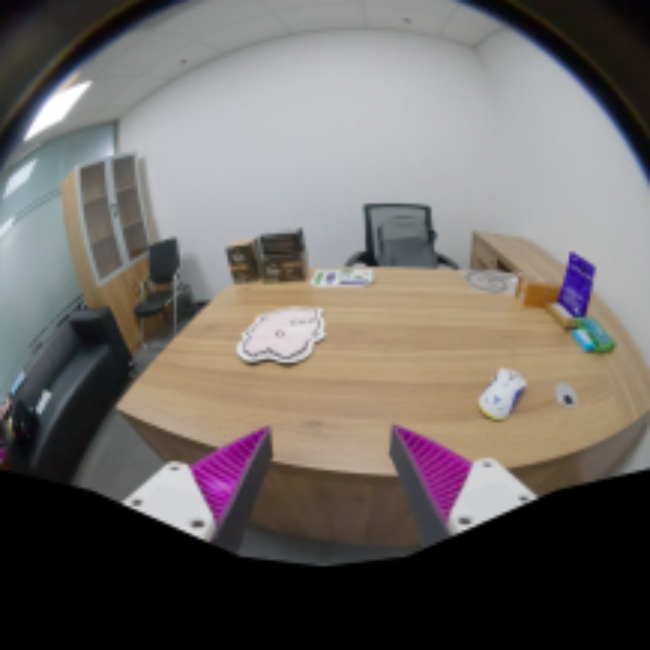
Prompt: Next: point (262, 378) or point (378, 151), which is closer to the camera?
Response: point (262, 378)

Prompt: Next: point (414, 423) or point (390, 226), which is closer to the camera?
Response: point (414, 423)

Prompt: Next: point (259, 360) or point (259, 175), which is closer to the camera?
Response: point (259, 360)

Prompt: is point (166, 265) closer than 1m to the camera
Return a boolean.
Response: false

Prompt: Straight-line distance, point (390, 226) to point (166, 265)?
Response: 1.91m

